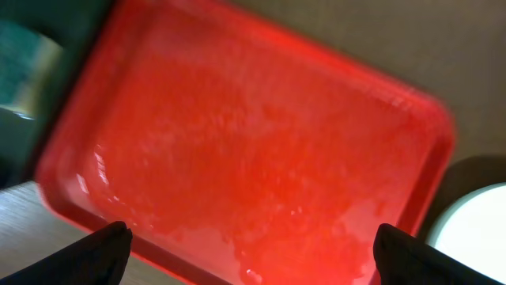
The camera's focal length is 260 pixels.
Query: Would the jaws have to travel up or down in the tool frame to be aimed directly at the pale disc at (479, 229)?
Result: It's down.
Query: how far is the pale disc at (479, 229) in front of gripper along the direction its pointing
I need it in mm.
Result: That'd be 147 mm.
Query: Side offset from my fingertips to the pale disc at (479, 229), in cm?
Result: Roughly 25.4 cm to the right.
